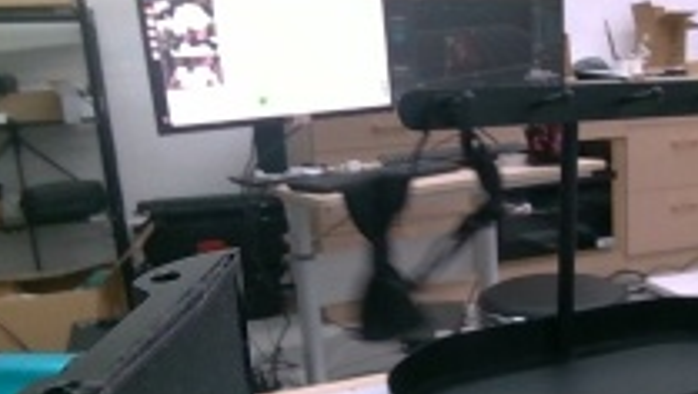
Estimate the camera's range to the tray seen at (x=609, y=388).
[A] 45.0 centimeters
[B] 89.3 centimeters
A
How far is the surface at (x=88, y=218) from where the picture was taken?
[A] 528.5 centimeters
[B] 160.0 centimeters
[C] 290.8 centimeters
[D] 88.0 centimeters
C
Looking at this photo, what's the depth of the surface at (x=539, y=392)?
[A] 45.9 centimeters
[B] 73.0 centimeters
A
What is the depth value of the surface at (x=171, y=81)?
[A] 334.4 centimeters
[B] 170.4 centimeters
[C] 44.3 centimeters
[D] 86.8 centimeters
B
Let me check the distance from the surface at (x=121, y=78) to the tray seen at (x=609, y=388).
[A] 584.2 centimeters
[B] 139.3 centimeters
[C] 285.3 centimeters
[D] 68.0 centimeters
C
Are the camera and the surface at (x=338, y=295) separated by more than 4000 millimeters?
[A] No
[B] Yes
A
